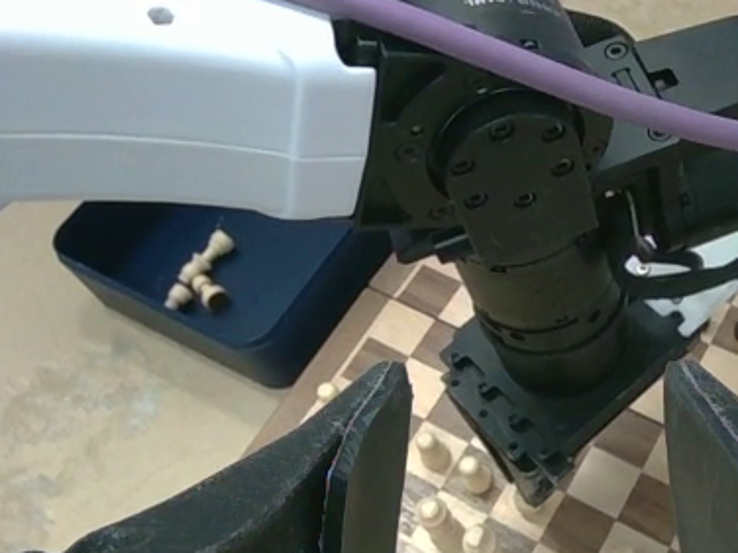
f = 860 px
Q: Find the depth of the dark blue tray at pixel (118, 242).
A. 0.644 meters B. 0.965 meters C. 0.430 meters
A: A.
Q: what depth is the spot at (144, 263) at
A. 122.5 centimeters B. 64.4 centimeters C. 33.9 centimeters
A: B.
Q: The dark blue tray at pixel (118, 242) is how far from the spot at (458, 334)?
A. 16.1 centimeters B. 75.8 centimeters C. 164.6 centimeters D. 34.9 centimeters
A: D.
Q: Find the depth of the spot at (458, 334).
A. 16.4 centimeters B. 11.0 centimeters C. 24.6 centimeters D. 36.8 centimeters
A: D.
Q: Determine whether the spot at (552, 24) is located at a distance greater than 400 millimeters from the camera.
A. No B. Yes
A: A.
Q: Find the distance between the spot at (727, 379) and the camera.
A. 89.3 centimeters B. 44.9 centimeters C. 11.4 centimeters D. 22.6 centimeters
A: B.
